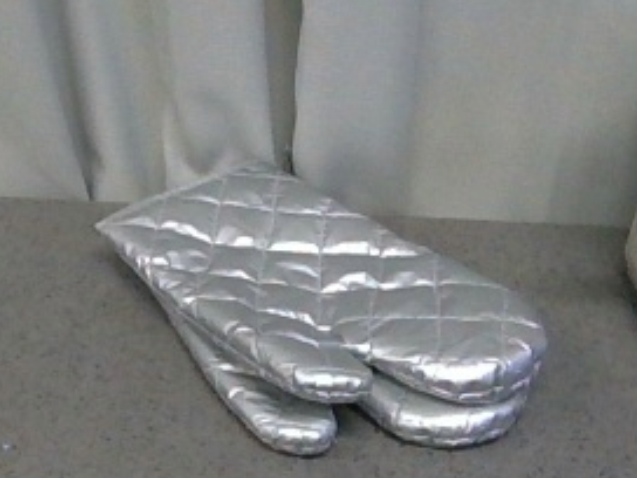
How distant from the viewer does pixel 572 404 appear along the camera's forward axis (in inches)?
21.52

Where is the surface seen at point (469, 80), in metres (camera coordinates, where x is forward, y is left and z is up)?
(0.658, -0.101, 0.108)

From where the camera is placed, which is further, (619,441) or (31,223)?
(31,223)

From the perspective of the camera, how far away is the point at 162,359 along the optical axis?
0.54 meters

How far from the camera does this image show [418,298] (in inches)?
21.37

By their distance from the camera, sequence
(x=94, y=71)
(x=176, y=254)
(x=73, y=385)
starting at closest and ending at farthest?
(x=73, y=385), (x=176, y=254), (x=94, y=71)

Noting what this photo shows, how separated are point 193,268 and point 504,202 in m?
0.26

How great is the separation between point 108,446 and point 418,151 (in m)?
0.32

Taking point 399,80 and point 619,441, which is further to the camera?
point 399,80

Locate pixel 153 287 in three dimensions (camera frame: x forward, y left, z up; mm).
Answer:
(556, 100, -29)

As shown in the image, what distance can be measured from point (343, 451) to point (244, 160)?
0.25 meters

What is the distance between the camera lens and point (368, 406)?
50.9 cm

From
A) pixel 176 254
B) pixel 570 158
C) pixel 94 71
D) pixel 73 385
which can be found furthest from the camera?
pixel 570 158

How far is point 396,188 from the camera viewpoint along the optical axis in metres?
0.69

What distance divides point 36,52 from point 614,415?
1.412 ft

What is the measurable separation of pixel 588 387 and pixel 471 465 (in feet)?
0.34

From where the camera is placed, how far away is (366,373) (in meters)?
0.48

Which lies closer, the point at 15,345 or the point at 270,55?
the point at 15,345

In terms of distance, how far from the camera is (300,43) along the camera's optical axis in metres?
0.62

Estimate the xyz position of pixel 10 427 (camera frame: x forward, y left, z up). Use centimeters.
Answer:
(47.9, 16.3, -10.0)

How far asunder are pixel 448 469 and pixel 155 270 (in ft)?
0.67

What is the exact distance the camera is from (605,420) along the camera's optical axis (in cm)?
53.8

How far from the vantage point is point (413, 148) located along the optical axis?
685 millimetres
